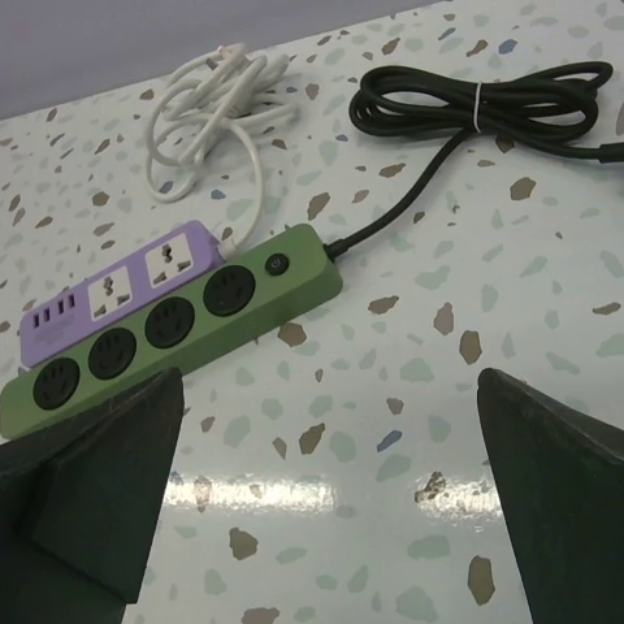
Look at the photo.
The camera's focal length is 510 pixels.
Prompt: Would a robot be mistaken if it reported that the green power strip at (x=285, y=278) appears right of the purple power strip at (x=169, y=260) in the camera image?
Response: no

Prompt: Which sideways nudge to the green power strip at (x=285, y=278) is the risky one with the purple power strip at (x=169, y=260) nearby, right or left from the camera's view?
Response: left

